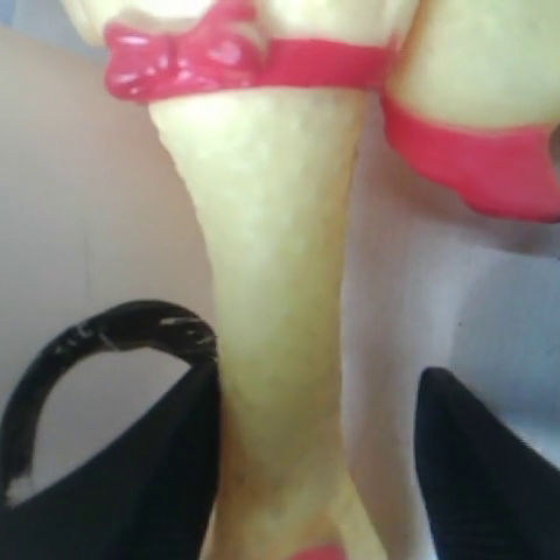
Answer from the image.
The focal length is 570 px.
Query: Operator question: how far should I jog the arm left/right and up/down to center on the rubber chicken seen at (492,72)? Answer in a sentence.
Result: To center the rubber chicken seen at (492,72) on the tool axis, the gripper moves 1.2in right and 2.6in up.
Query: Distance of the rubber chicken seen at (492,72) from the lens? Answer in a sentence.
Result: The image puts the rubber chicken seen at (492,72) at a depth of 4.1in.
